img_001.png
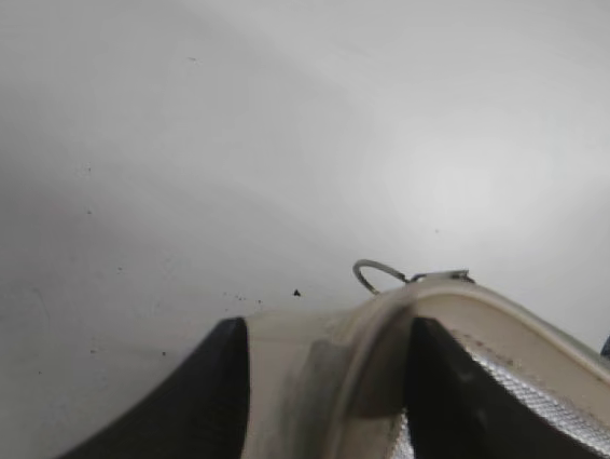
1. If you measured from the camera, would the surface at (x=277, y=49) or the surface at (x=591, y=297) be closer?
The nearer one is the surface at (x=277, y=49).
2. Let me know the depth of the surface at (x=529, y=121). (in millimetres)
It's 340 millimeters away.
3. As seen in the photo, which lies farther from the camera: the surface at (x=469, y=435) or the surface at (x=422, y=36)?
That would be the surface at (x=422, y=36).
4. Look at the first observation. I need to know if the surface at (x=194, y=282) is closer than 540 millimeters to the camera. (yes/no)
Yes
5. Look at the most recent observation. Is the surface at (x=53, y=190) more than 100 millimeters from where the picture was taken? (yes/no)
Yes
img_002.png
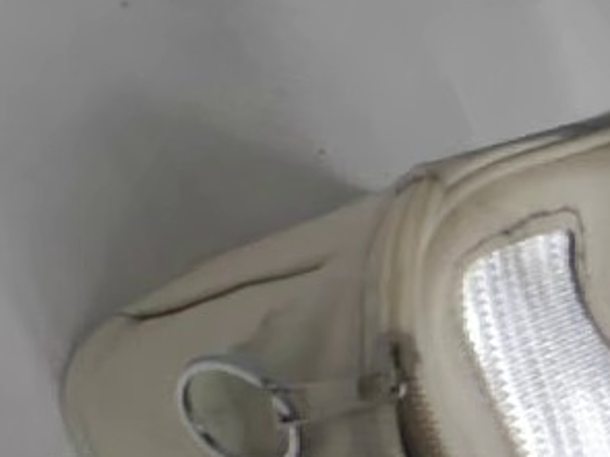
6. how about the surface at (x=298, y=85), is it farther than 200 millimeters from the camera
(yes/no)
Yes
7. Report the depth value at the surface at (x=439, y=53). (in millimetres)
Looks like 444 millimeters.
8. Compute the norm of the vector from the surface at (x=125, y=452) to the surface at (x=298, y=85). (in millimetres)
~172 millimeters
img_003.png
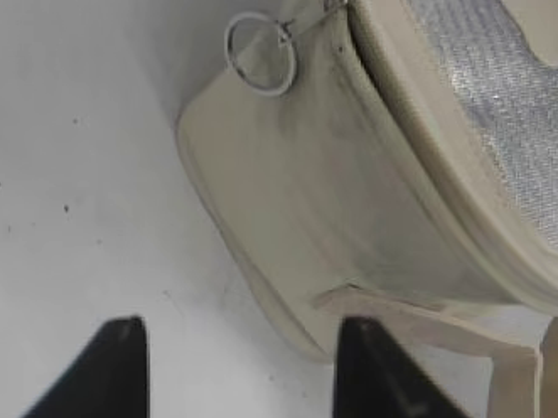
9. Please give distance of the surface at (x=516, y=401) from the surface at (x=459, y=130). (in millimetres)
I'd say 118 millimeters.
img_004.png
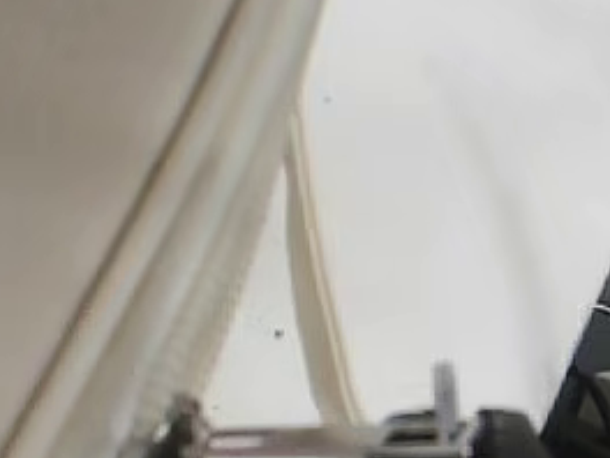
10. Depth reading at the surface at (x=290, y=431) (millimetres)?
It's 262 millimeters away.
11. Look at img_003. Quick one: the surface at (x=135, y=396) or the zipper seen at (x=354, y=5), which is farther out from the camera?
Farther: the zipper seen at (x=354, y=5)
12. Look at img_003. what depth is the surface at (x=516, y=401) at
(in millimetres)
It's 311 millimeters away.
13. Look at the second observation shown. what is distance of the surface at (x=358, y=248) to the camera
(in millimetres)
I'd say 208 millimeters.
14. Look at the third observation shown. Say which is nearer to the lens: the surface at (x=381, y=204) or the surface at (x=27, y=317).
Pretty sure it's the surface at (x=381, y=204).
